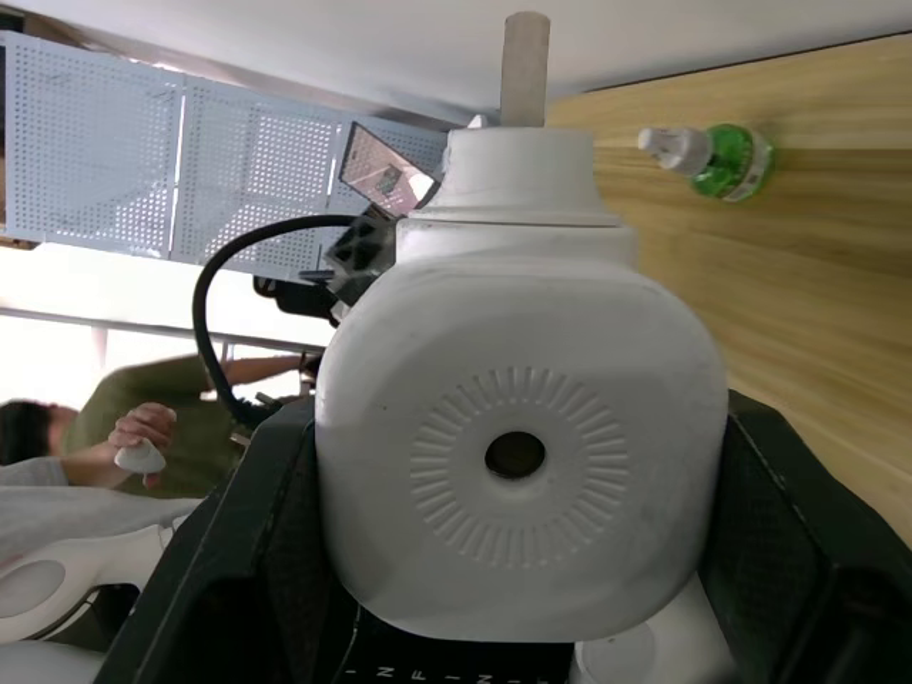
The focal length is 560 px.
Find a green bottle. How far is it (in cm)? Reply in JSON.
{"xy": [727, 160], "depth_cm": 34.0}
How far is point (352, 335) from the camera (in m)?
0.071
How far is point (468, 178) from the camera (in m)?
0.080
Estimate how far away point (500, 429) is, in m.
0.073
